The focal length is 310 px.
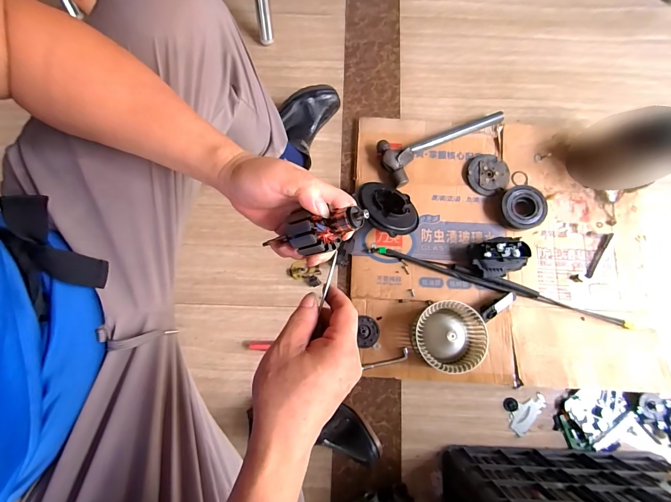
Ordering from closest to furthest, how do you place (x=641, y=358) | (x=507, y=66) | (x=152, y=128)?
1. (x=152, y=128)
2. (x=641, y=358)
3. (x=507, y=66)

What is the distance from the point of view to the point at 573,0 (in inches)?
35.00

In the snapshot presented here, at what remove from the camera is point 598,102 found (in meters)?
0.839

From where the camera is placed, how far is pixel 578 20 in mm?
883

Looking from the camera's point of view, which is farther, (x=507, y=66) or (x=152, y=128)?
(x=507, y=66)

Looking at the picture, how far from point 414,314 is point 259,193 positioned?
0.535 m

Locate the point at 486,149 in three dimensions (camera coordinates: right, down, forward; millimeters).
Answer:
(381, -256, 791)

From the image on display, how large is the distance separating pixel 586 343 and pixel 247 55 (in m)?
0.868

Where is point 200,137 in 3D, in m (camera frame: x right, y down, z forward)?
(-0.126, -0.106, 0.294)

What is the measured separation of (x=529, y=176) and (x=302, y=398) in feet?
2.638

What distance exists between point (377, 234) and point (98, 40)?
0.587 metres

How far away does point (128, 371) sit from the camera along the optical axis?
0.344 meters

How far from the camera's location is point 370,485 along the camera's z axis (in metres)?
0.667

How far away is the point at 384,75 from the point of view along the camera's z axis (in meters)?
0.845

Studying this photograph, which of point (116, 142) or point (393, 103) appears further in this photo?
point (393, 103)

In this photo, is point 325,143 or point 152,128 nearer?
point 152,128

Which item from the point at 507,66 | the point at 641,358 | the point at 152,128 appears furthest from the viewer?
the point at 507,66

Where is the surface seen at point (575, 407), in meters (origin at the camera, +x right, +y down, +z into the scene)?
(0.516, 0.337, 0.675)

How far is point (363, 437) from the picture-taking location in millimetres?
601

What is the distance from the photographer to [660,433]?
2.182 ft

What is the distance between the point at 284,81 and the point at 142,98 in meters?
0.651

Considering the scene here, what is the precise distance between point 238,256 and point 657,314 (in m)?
0.983

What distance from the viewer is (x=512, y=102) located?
2.719 feet
